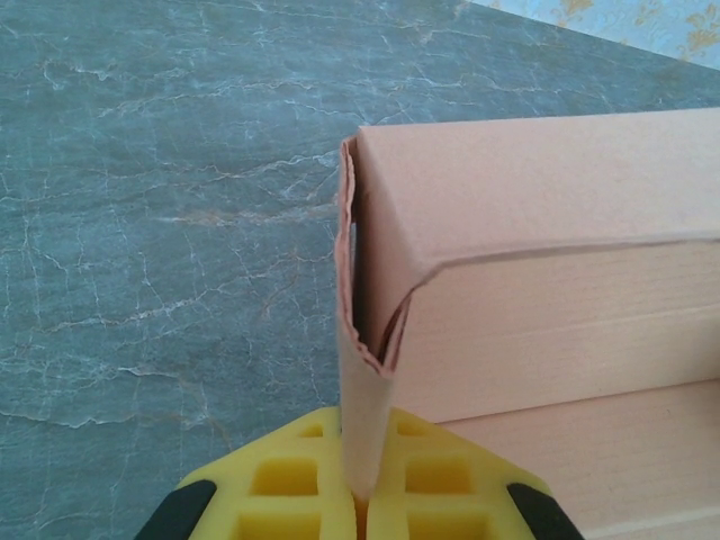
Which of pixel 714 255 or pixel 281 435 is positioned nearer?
pixel 281 435

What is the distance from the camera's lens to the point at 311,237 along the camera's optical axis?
0.239 metres

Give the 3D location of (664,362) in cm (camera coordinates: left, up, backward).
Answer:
(-9.8, -2.9, -13.9)

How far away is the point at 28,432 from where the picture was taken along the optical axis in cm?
16.4

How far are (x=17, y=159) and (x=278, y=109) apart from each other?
145 millimetres

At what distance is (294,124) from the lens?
0.922ft

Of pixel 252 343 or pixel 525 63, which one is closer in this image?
pixel 252 343

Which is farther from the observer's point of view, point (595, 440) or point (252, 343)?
point (252, 343)

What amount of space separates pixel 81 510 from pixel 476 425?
0.463 ft

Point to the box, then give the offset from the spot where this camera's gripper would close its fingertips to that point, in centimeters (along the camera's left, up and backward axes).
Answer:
[541,225], offset (-2.9, 4.2, 2.3)

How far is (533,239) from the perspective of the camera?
0.069m

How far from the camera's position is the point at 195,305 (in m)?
0.204

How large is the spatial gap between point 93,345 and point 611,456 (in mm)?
197

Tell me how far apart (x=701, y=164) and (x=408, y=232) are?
0.068 meters

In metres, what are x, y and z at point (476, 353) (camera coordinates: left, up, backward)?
(-0.034, -0.023, -0.122)

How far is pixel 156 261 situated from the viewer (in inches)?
8.33

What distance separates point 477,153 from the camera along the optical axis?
0.082 m

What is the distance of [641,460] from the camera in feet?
0.440
